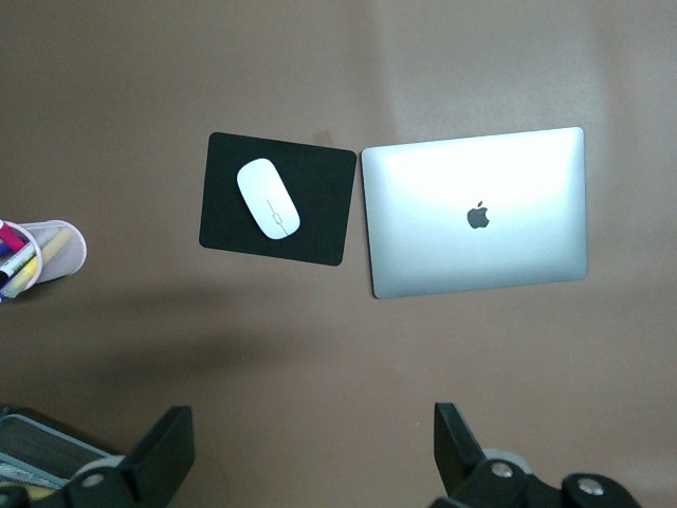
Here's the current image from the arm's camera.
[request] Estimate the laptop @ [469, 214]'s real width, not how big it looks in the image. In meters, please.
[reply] About 0.208 m.
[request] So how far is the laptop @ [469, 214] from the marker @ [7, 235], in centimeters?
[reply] About 58.6 cm.
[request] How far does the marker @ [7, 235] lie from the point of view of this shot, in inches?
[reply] About 19.4 in.
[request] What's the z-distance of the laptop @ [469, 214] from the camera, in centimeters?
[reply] About 56.6 cm.
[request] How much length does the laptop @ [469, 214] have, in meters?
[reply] About 0.301 m.
